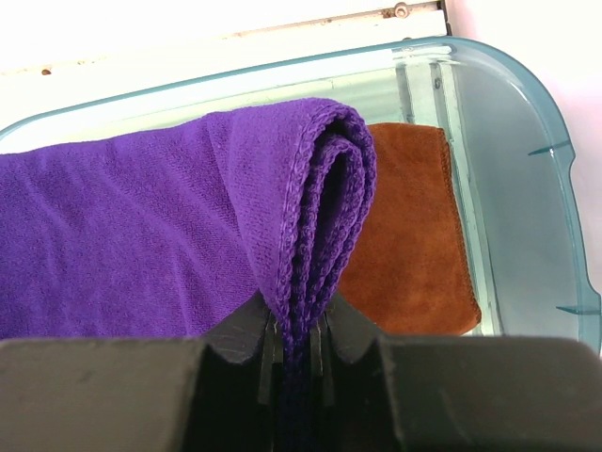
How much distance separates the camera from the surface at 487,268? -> 30.3 centimeters.
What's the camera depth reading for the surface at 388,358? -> 3.1 centimeters.
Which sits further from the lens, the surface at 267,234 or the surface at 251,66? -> The surface at 251,66.
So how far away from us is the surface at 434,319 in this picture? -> 27.8 centimeters.
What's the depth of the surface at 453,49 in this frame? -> 26.2 centimeters.
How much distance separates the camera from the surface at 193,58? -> 28.5 centimeters.
